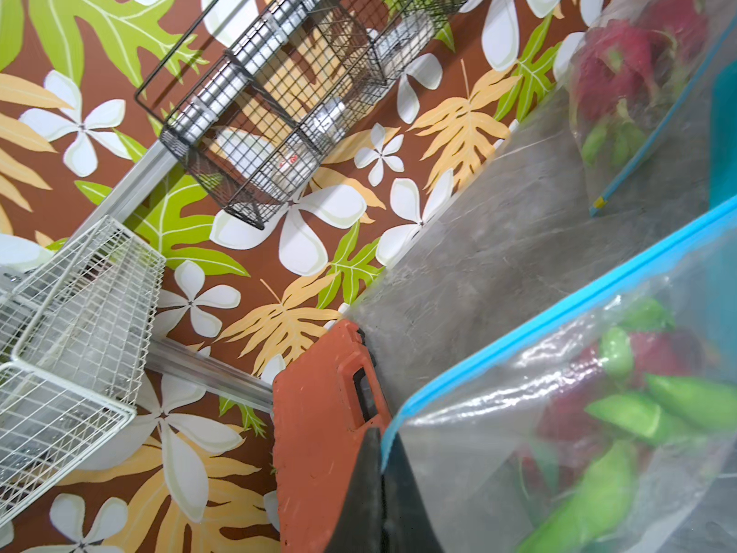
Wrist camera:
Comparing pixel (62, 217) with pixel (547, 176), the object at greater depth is pixel (547, 176).
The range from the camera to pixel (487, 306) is 451 millimetres.
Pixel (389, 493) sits 69 millimetres from the camera.
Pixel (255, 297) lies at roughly 580 millimetres from the camera.
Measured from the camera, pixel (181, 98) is 403 millimetres away.
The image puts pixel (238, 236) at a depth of 516 millimetres.
